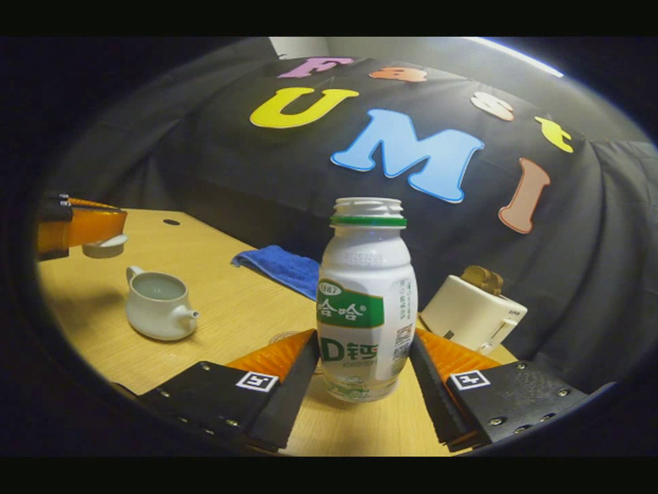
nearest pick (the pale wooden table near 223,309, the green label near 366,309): The green label
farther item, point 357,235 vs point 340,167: Point 340,167
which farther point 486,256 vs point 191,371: Point 486,256
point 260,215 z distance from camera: 24.1 in
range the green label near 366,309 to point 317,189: 19.9 in
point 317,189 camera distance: 22.1 in
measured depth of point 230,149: 25.0 in
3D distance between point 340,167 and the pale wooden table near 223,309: 18.2 in
